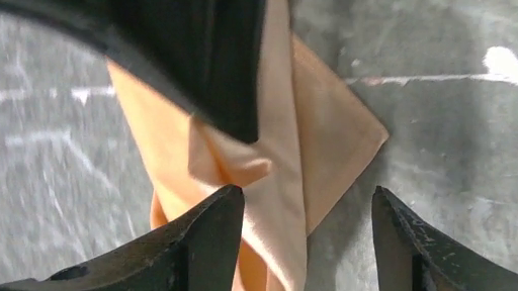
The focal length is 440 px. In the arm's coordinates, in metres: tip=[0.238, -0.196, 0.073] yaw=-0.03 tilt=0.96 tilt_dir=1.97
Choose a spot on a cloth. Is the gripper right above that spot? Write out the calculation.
Cloth: pixel (296, 170)
Where the gripper would land: (382, 175)
Offset right in the image ≈ -0.038 m
Offset up in the image ≈ 0.001 m
Image right, in the arm's axes = (cos(yaw), sin(yaw)) = (cos(-0.03), sin(-0.03)) = (1.000, -0.030)
Image up, in the arm's axes = (-sin(yaw), cos(yaw)) = (0.030, 1.000)
Move = offset right × image right + offset up × image up = -0.038 × (1.000, -0.030) + 0.001 × (0.030, 1.000) = (-0.038, 0.002) m
Target = tip + move = (0.238, -0.196) + (-0.038, 0.002) = (0.200, -0.194) m
Distance to move = √((-0.038)² + 0.002²) = 0.038 m
Lined up (within 0.02 m)? 0.038 ≥ 0.02, so no
